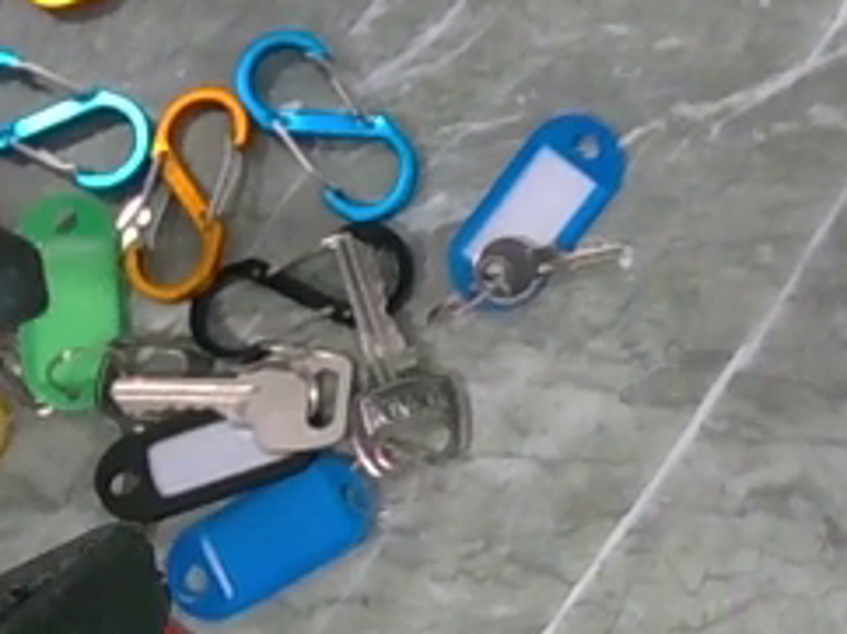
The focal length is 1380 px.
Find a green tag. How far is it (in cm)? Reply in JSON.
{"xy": [64, 348], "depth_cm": 30.4}
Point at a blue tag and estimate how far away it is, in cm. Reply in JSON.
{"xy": [288, 527], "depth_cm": 29.4}
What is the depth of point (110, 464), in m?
0.291
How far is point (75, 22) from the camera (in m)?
0.322
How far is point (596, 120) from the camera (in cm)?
30.6
